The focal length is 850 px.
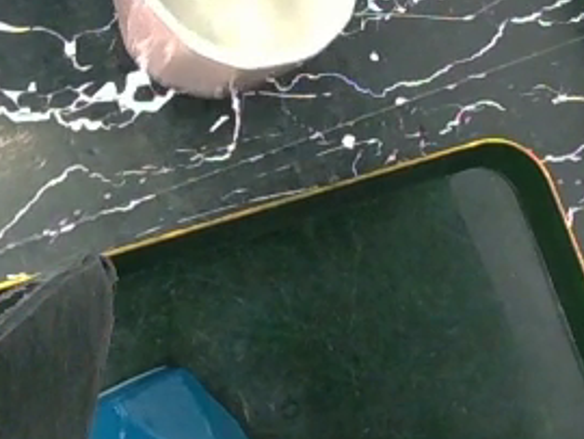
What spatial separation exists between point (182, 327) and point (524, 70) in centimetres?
22.7

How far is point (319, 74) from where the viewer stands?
0.428 metres

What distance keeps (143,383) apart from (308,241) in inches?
4.57

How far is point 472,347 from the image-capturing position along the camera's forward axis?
0.413 metres

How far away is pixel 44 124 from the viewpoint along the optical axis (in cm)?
39.9

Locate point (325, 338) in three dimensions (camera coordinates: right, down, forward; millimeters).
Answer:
(16, 55, 401)

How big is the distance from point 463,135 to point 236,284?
0.467ft

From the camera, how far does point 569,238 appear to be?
1.349ft

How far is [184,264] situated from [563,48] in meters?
0.240

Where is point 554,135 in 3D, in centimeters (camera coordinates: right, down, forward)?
(14.2, -4.6, 44.7)

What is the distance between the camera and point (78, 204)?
39.5 cm

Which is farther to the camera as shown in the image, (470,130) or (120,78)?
(470,130)

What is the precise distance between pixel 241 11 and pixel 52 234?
0.134m

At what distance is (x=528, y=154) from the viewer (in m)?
0.418

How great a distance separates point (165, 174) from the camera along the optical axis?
1.329 ft

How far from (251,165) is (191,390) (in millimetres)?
125

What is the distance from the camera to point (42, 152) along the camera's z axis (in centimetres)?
39.6

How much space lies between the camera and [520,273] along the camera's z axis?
16.74 inches

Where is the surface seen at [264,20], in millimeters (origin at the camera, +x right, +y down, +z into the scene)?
(-10, -78, 329)

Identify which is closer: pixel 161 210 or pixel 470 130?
pixel 161 210
